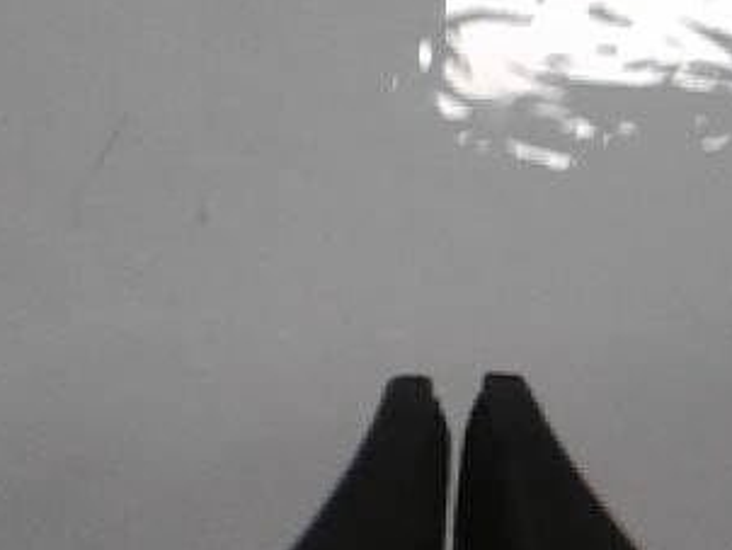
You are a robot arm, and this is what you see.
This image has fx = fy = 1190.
what is distance of the spot at (136, 379) to the camera
A rough figure will do.
=> 19 centimeters
what is distance of the spot at (369, 238) to the camera
A rough figure will do.
=> 19 centimeters
what is distance of the spot at (238, 500) to the camera
A rough figure will do.
=> 19 centimeters
what is distance of the spot at (318, 52) to the camera
A rough figure will do.
=> 20 centimeters
